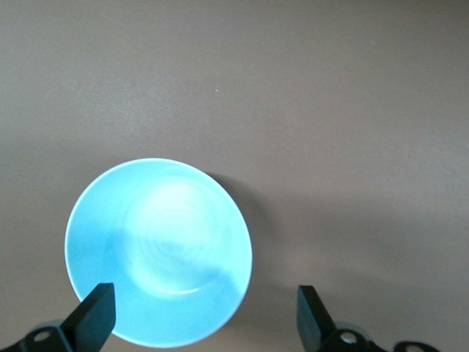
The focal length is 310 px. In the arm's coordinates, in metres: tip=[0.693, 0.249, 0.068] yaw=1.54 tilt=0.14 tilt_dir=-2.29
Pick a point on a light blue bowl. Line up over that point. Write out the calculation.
Light blue bowl: at (155, 229)
Going straight down, the gripper lands at: (223, 259)
Offset right in the picture ≈ -0.052 m
Offset up in the picture ≈ 0.020 m
Picture right, in the arm's axes = (cos(yaw), sin(yaw)) = (cos(1.54), sin(1.54)) = (0.031, 1.000)
Picture up, in the arm's axes = (-sin(yaw), cos(yaw)) = (-1.000, 0.031)
Move = offset right × picture right + offset up × picture up = -0.052 × (0.031, 1.000) + 0.020 × (-1.000, 0.031) = (-0.022, -0.051) m
Target = tip + move = (0.693, 0.249) + (-0.022, -0.051) = (0.671, 0.198) m
Length of the move = √((-0.022)² + (-0.051)²) = 0.056 m
Lined up before moving (within 0.02 m)? 0.056 ≥ 0.02, so no
